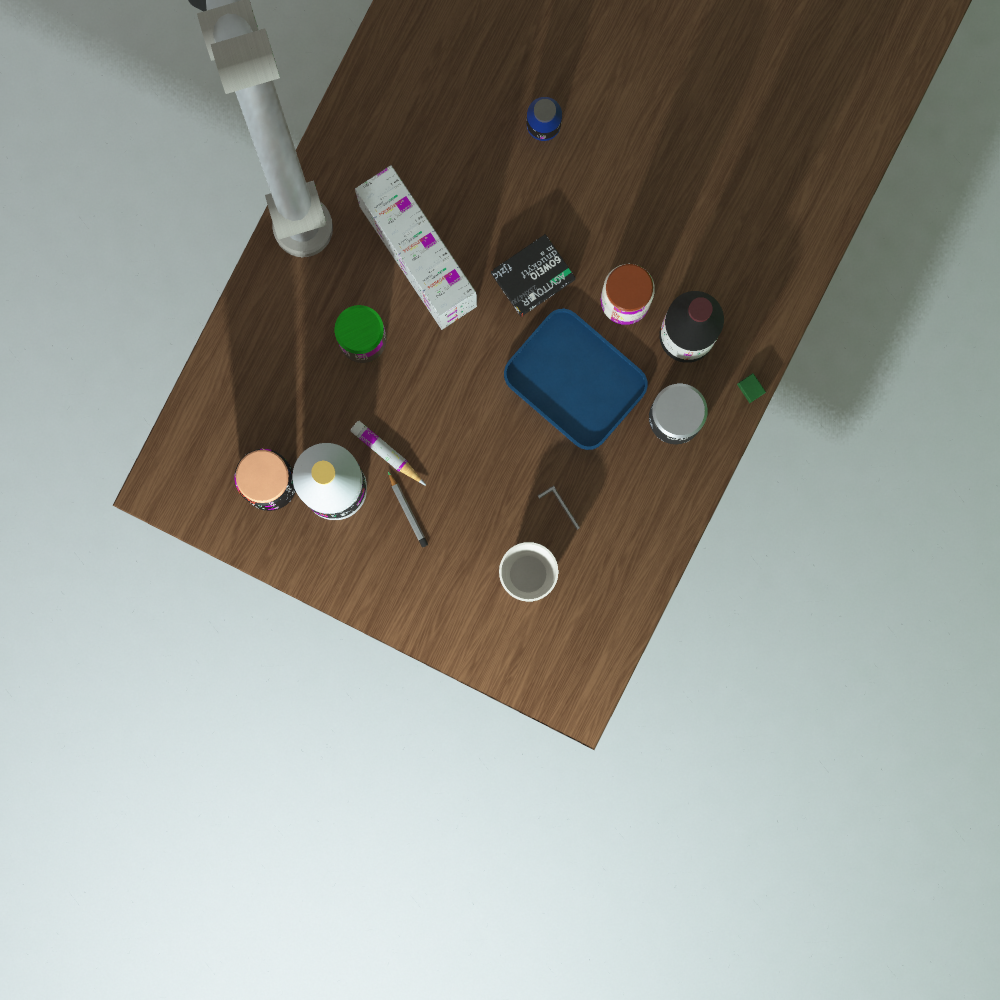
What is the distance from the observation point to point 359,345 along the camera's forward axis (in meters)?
4.327

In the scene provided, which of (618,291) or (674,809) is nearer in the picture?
(618,291)

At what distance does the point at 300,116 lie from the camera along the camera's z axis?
5079mm

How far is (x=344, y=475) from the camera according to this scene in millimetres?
4170

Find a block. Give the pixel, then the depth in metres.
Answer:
[751,388], 4.424 metres

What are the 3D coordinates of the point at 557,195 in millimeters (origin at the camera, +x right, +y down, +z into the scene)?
(79, -420, 4463)

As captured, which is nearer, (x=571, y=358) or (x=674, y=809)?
(x=571, y=358)

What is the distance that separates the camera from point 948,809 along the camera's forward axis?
197.37 inches

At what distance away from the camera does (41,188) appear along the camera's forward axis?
5.071 meters

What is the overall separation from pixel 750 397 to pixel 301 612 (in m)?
0.945

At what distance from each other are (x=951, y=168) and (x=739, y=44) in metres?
0.716

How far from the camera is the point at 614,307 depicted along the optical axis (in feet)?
14.203

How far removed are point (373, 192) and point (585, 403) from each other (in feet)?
1.382

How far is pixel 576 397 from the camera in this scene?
4443 millimetres

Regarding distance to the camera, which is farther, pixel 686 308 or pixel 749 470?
pixel 749 470

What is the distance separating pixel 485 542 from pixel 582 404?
232mm

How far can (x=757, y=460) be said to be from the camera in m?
5.046

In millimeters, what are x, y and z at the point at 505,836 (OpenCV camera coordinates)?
(9, 521, 5010)

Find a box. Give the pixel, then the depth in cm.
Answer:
(416,247), 429.9 cm
